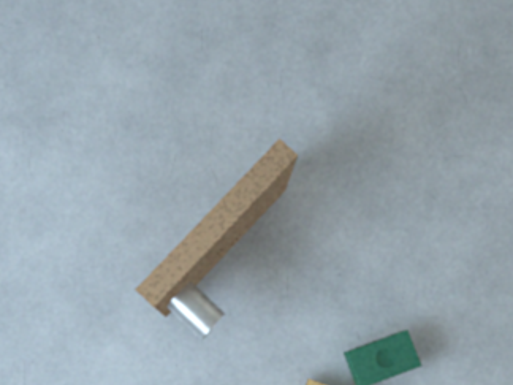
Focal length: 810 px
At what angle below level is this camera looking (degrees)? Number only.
78
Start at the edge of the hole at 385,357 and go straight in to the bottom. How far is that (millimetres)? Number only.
4
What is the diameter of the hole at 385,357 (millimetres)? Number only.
18
